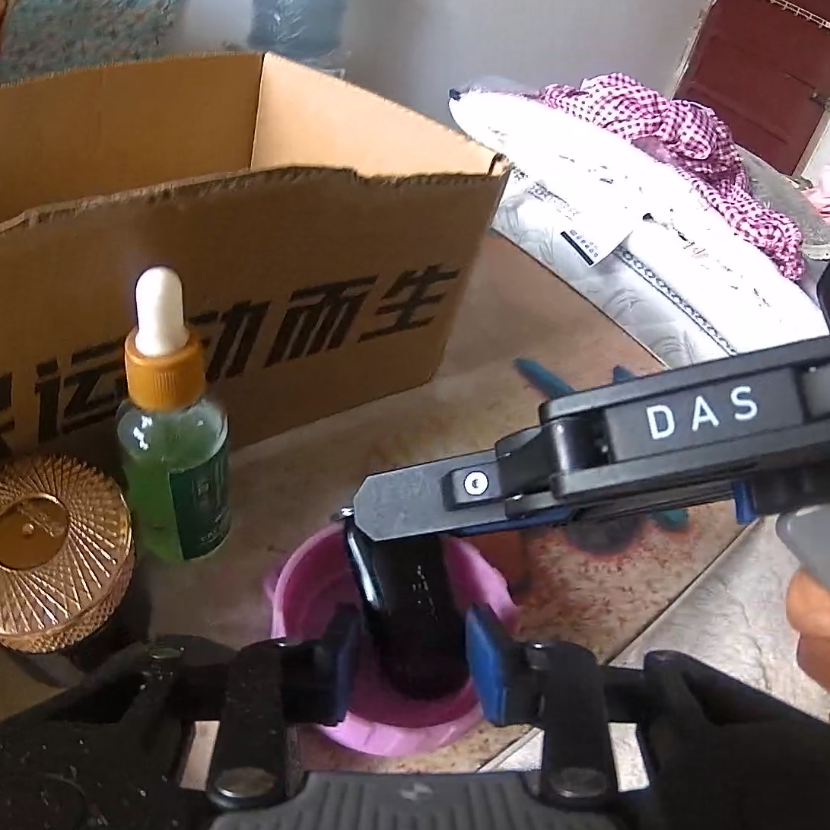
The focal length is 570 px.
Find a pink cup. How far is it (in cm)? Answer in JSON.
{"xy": [394, 726], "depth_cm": 13.3}
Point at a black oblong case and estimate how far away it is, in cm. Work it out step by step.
Location: (412, 612)
Edge pixels: (392, 540), (436, 698)
Apparent span = sqrt((436 - 392)^2 + (698 - 540)^2) = 164 px
True span: about 4.7 cm
Distance = focal length * true span / apparent span = 570 * 4.7 / 164 = 16.3 cm
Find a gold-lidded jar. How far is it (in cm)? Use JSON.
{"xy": [39, 551], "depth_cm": 12.6}
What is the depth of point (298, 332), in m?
0.19
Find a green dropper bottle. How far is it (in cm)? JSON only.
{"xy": [173, 452], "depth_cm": 14.6}
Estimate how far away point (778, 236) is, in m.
0.40
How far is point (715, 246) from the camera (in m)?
0.42
